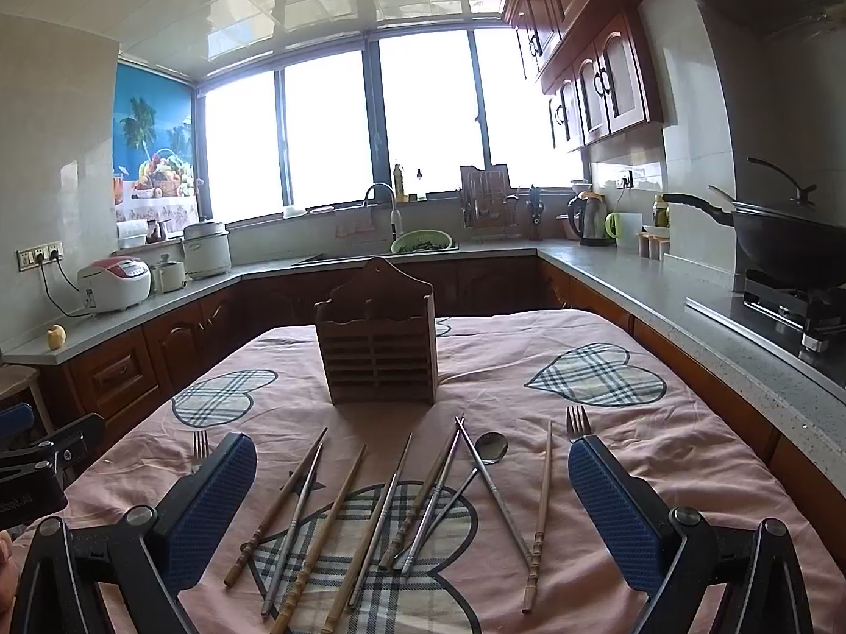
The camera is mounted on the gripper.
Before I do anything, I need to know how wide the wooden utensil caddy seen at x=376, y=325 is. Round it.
6 inches
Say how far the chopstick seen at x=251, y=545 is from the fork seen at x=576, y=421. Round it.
14 inches
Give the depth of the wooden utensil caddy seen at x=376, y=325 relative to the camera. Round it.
18 inches
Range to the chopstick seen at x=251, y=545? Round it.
10 inches
